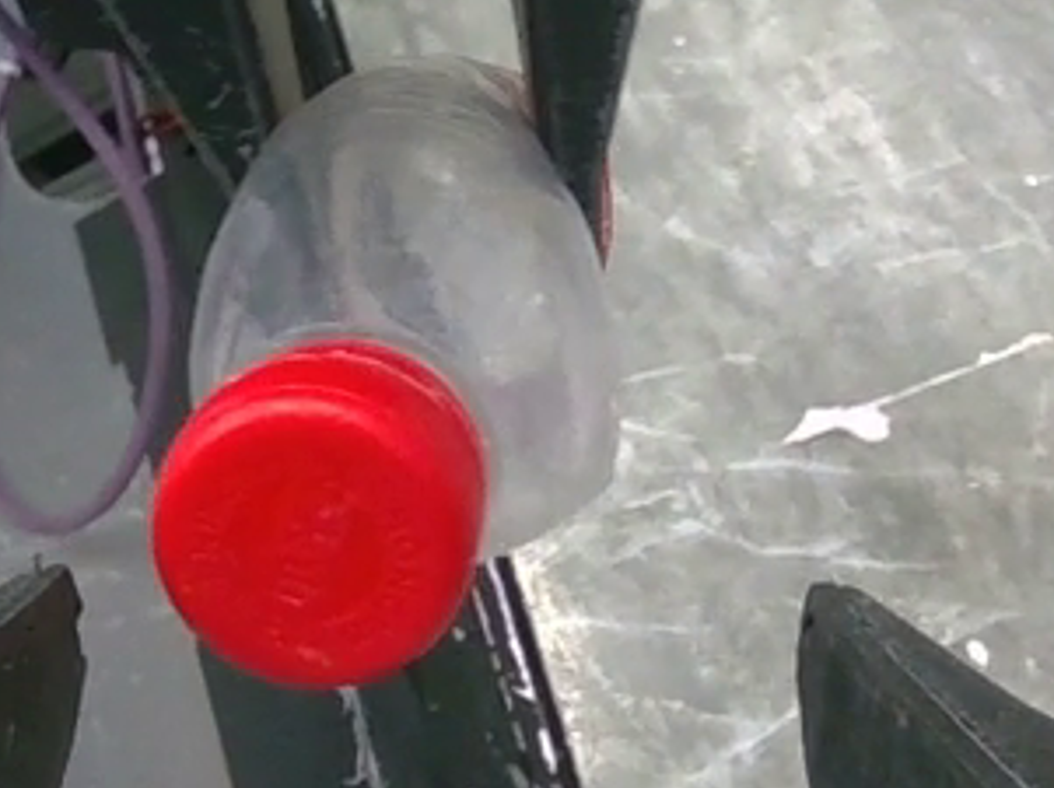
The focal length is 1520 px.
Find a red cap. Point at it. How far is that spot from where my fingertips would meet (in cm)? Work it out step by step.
Where the fingertips would meet: pixel (430, 615), depth ≈ 14.9 cm
Red cap: pixel (323, 467), depth ≈ 14.2 cm
Ahead = object depth - fingertip depth = 14.2 - 14.9 = -0.7 cm
Right of the fingertips ≈ -1.0 cm
Down from the fingertips ≈ -1.5 cm
Total distance = sqrt(ahead^2 + right^2 + down^2) = sqrt((-0.7)^2 + (-1.0)^2 + (-1.5)^2) = 1.9 cm
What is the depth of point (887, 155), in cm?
50.7
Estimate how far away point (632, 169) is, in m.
0.538
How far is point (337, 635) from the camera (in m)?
0.146
